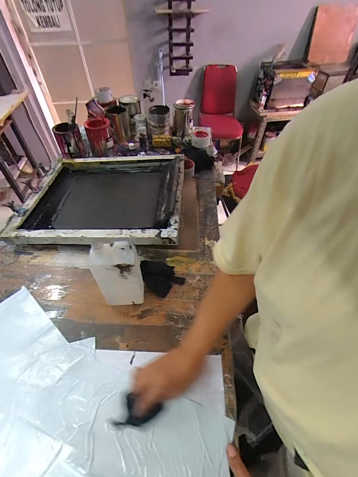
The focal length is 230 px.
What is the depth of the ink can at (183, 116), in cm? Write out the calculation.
Edge pixels: (183, 98), (182, 138)
Physical size ~ 20.7 cm
Apparent size = sqrt((183 - 182)**2 + (138 - 98)**2) = 40 px
Depth = focal length * physical size / apparent size = 230 * 20.7 / 40 = 119.0 cm
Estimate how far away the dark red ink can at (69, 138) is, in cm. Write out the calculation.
Edge pixels: (63, 122), (75, 158)
Physical size ~ 17.2 cm
Apparent size = sqrt((75 - 63)**2 + (158 - 122)**2) = 38 px
Depth = focal length * physical size / apparent size = 230 * 17.2 / 38 = 104.1 cm
